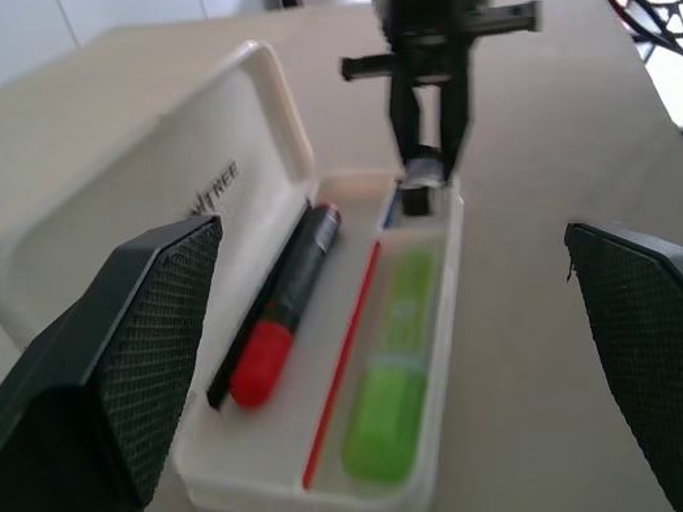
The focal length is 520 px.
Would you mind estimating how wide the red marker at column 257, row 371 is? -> ~1.5 centimeters
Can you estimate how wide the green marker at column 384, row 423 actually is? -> ~2.2 centimeters
